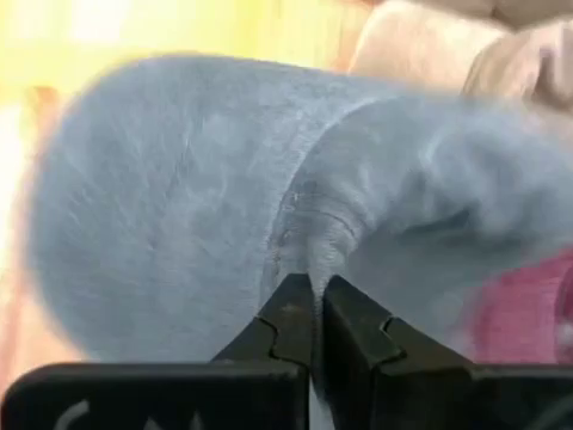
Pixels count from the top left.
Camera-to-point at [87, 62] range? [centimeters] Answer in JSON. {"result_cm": 28}
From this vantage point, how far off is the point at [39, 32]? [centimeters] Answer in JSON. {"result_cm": 28}
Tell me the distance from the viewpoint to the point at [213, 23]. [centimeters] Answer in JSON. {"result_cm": 29}
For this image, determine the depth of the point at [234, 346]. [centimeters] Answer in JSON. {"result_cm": 6}
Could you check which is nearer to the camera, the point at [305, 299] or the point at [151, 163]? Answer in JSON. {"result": "point at [305, 299]"}
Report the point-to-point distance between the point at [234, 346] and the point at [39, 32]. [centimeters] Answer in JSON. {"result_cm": 32}
